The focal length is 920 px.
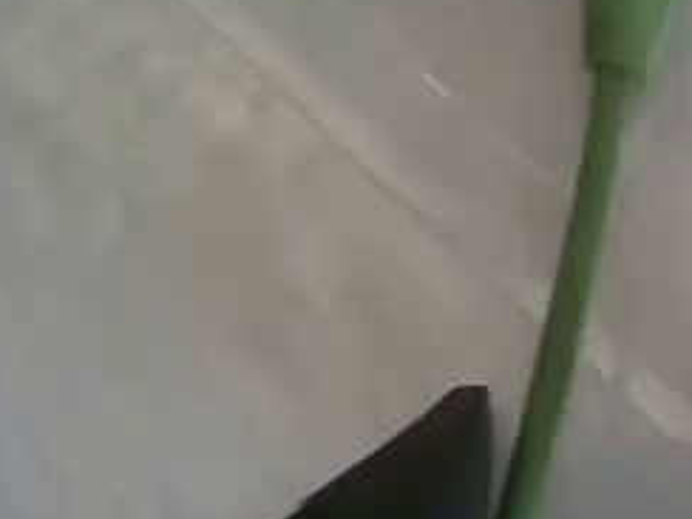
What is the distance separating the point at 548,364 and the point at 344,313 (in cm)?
2.7

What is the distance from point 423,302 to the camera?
11.7 centimetres

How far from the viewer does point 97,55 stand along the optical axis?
138 millimetres

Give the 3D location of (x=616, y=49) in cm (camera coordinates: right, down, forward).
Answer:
(3.6, -2.8, 11.9)

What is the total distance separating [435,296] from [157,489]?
1.61 inches

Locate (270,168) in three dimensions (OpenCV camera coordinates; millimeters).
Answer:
(-9, -12, 127)

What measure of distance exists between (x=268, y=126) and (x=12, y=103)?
3.6cm

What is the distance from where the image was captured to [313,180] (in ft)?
0.410

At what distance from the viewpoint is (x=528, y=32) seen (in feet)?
0.406

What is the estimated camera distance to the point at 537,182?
118 millimetres

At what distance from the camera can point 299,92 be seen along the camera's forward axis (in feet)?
0.423

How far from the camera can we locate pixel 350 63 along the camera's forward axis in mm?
129

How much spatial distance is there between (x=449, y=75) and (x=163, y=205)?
41 millimetres

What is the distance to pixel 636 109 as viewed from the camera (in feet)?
0.385

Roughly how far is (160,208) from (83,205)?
1.0 cm

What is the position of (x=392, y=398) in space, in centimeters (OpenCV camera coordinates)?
(0.6, 1.7, 11.5)

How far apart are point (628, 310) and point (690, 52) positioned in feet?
0.121

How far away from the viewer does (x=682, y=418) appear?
10.5 cm
